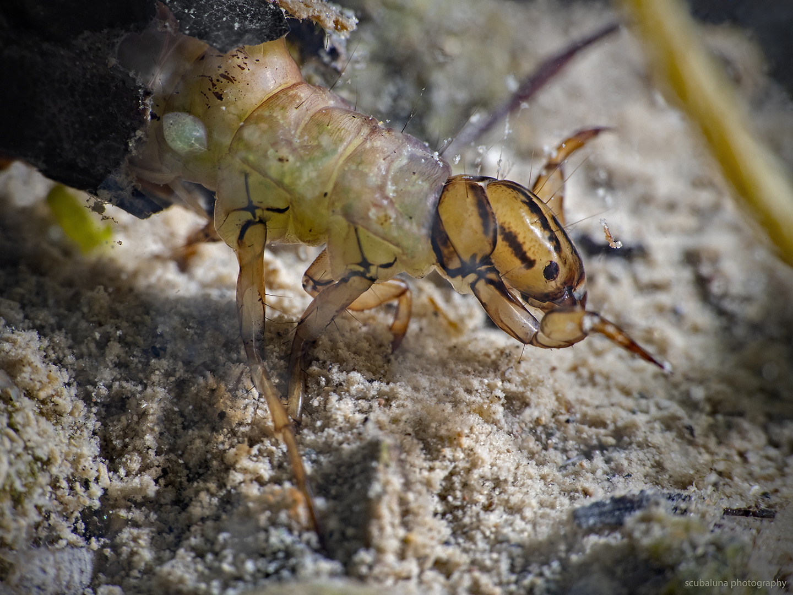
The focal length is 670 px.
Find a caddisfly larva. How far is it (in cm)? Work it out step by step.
Pixel: (349, 207)
Edge pixels: (131, 52), (655, 362)
Span in the image = √((655 − 131)² + (362 − 52)²) = 609 px
Real span ≈ 1.3 cm
Distance from the camera = focal length × real span / span in the image = 670 × 1.3 / 609 = 1.4 cm
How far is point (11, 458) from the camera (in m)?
0.012
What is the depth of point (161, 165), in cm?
1.6
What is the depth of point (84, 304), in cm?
1.6
